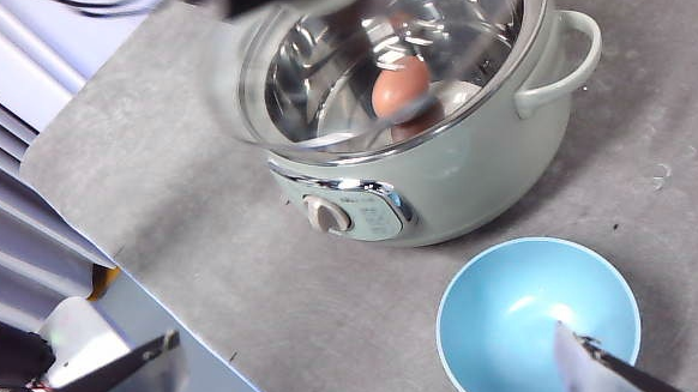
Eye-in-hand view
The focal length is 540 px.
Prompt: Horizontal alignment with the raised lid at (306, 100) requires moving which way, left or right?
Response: left

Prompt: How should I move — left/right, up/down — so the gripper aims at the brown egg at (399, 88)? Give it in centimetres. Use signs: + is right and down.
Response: [2.0, -3.0]

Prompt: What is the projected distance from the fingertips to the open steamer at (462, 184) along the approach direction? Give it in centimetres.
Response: 24.0

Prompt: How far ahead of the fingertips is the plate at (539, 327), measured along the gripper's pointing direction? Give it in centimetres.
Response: 21.2

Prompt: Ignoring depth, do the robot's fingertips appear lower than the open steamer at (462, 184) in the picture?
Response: yes

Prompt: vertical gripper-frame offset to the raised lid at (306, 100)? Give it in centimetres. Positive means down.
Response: -1.6

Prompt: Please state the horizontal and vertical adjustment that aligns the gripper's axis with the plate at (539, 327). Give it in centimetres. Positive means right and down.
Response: [11.4, 11.9]

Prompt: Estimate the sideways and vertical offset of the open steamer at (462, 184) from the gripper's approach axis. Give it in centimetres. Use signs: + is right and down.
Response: [6.0, 2.4]

